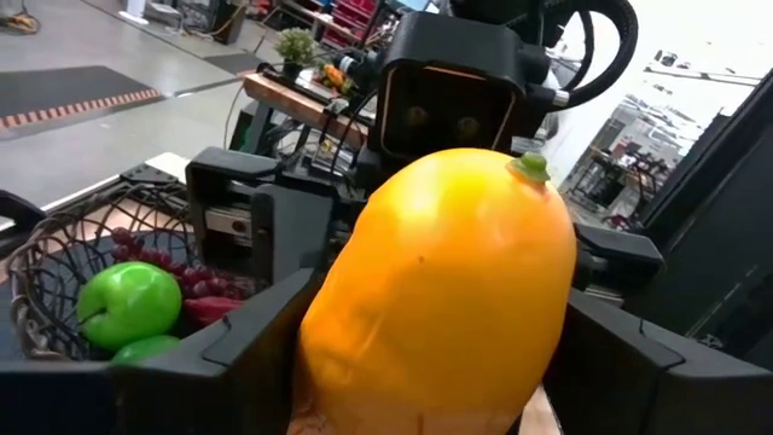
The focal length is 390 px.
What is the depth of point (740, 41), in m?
3.679
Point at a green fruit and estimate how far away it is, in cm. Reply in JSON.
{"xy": [129, 301], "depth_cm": 34.4}
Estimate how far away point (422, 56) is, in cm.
13.5
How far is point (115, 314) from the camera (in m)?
0.339
